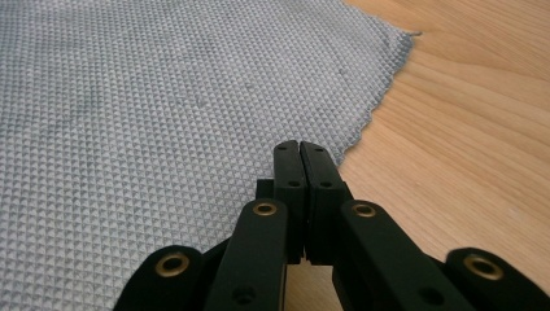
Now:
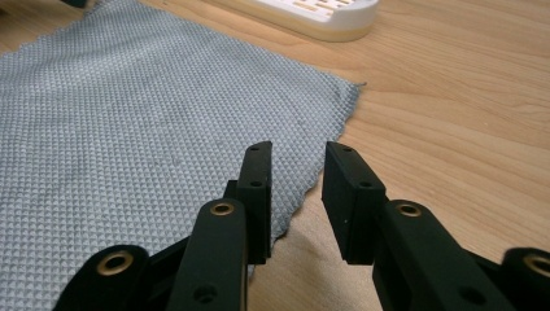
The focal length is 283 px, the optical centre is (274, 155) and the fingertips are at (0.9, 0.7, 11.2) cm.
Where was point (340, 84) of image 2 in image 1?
[390, 32]
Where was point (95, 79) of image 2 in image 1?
[109, 1]
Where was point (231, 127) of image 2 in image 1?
[263, 70]
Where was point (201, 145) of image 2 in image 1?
[229, 87]
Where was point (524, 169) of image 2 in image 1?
out of view
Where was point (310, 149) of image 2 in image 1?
[352, 103]
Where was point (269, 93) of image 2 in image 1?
[307, 35]
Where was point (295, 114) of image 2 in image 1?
[336, 61]
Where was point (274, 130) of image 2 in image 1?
[312, 77]
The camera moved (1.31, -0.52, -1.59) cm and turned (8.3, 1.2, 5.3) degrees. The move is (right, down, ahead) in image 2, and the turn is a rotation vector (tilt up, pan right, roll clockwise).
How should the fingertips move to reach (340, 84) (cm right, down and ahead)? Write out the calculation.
Same point in image 1: (390, 32)
Lens distortion: small
With the camera's turn undone = (390, 32) rotated by (-8.3, -1.2, -5.3) degrees = (368, 70)
Disparity in x = 368 − 340 = 28 px
Pixels from centre = 368 − 274 = 94 px
Depth = (focal length × move right − pixels from centre × move ahead) ÷ disparity = (283 × 1.31 − 94 × (-1.59)) ÷ 28 = (370.73 − (-149.46)) ÷ 28 = 520.19 ÷ 28 = 18.6 cm
Right of the camera = (x − centre x) × depth ÷ focal length = (340 − 274) × 18.6 ÷ 283 = 4.3 cm
Down from the camera = (y − centre y) × depth ÷ focal length = (84 − 155) × 18.6 ÷ 283 = -4.7 cm
Offset = (right, down, depth) − fingertips = (4.3, -4.7, 18.6) − (0.9, 0.7, 11.2) = (3.4, -5.4, 7.4) cm
Between the fingers? no
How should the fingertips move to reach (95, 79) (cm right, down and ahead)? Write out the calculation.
Same point in image 1: (109, 1)
Lens distortion: small
With the camera's turn undone = (109, 1) rotated by (-8.3, -1.2, -5.3) degrees = (100, 64)
Disparity in y = 64 − 79 = -15 px
Pixels from centre = 64 − 155 = -91 px
Depth = (focal length × move down − pixels from centre × move ahead) ÷ disparity = (283 × (-0.52) − (-91) × (-1.59)) ÷ (-15) = (-147.16 − 144.69) ÷ (-15) = -291.85 ÷ (-15) = 19.5 cm
Right of the camera ≈ -12.5 cm
Down from the camera ≈ -5.3 cm
Offset = (right, down, depth) − fingertips = (-12.5, -5.3, 19.5) − (0.9, 0.7, 11.2) = (-13.4, -6.0, 8.3) cm
Between the fingers? no
